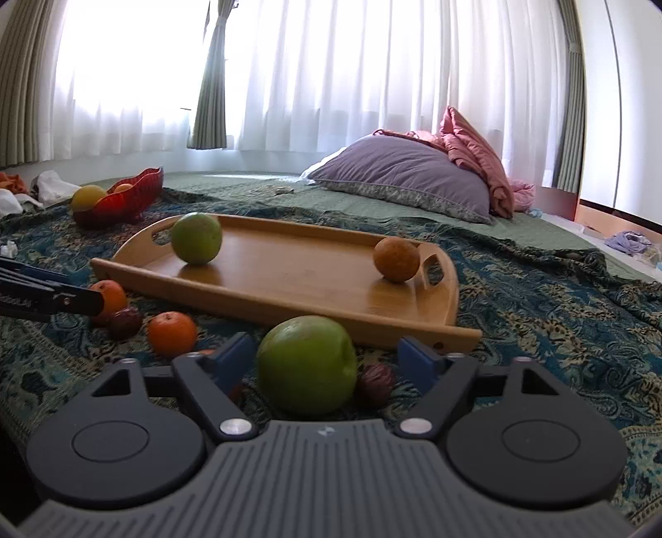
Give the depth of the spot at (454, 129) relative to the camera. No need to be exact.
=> Depth: 111 centimetres.
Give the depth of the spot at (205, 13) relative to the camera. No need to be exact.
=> Depth: 147 centimetres.
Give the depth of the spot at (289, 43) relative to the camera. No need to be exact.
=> Depth: 151 centimetres.
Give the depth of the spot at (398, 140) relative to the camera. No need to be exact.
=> Depth: 111 centimetres.
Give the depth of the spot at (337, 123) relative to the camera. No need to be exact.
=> Depth: 164 centimetres.
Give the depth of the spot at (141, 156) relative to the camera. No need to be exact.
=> Depth: 134 centimetres.
